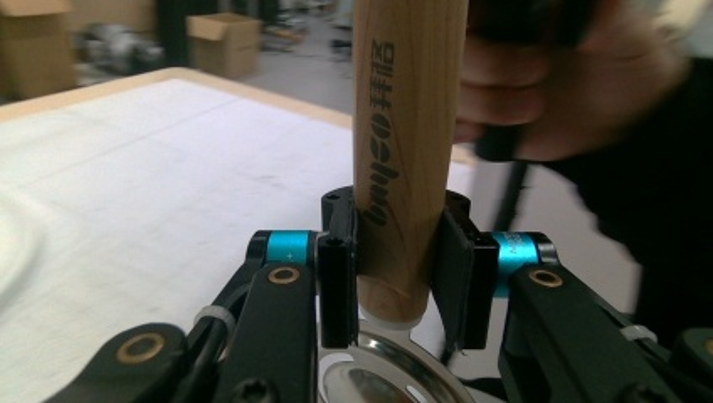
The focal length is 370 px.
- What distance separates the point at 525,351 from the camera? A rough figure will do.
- 0.07 m
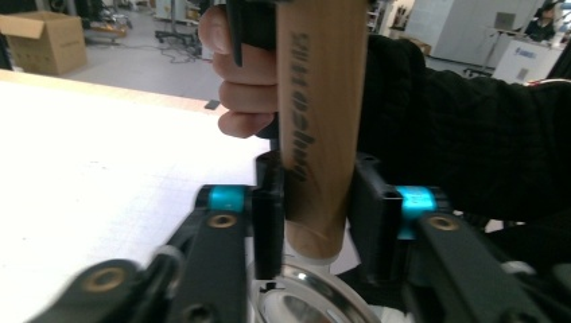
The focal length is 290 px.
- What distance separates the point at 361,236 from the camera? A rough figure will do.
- 0.08 m
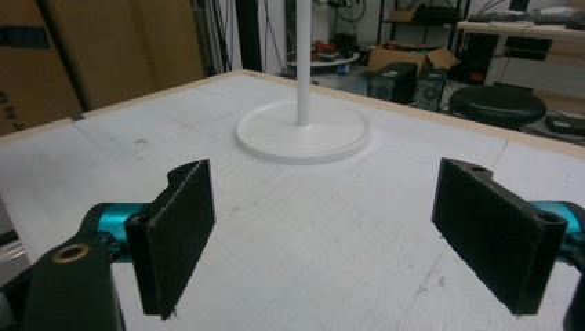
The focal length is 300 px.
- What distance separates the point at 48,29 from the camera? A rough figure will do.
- 1.45 m
